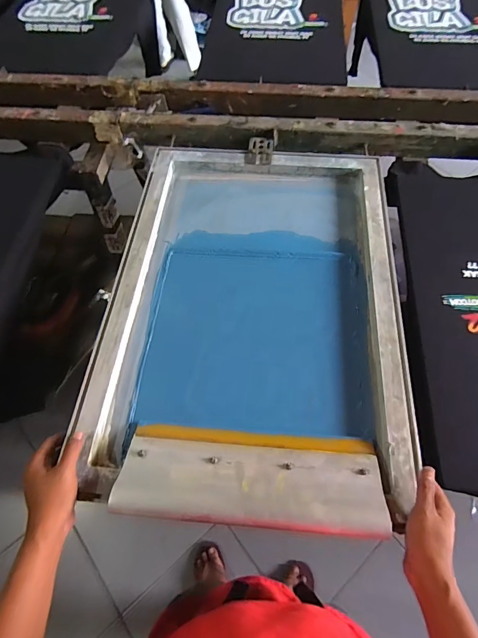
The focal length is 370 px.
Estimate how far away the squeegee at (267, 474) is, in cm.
48.4
